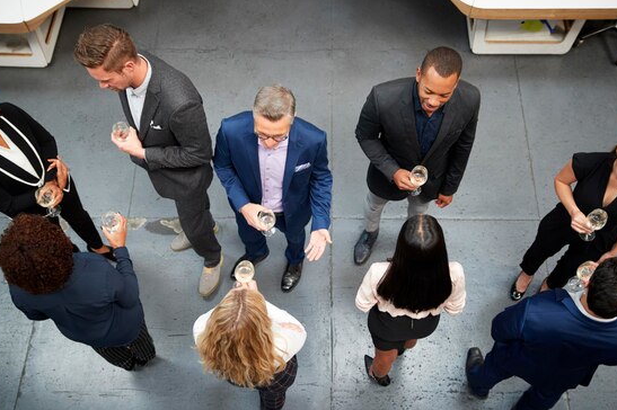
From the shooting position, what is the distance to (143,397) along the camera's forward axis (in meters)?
3.35

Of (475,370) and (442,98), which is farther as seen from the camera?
(475,370)

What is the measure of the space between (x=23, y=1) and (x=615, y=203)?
4.22m

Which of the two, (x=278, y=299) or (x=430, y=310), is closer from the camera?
(x=430, y=310)

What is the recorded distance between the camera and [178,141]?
9.26 ft

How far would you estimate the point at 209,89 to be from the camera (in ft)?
15.1

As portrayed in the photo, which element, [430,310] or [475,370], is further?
[475,370]

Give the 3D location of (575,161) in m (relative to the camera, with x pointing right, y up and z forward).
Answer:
(1.37, 0.22, 2.84)

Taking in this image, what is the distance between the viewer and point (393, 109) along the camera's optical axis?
2.82 m

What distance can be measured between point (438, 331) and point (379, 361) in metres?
0.63

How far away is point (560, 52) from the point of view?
468 centimetres

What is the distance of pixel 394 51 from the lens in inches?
188

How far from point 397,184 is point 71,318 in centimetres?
172

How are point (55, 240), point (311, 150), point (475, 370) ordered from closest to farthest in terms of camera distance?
point (55, 240), point (311, 150), point (475, 370)

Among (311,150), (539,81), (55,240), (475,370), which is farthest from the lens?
(539,81)

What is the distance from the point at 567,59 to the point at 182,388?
3.97 meters

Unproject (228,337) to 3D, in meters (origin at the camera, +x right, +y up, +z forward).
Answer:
(-0.29, -0.48, 2.03)

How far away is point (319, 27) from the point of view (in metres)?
4.93

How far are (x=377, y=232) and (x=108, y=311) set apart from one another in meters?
1.88

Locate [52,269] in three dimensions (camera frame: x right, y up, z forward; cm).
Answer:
(-101, -26, 222)

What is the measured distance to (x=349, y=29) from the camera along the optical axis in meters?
4.91

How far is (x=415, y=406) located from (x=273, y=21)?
3.40 m

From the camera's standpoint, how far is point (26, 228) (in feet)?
7.30
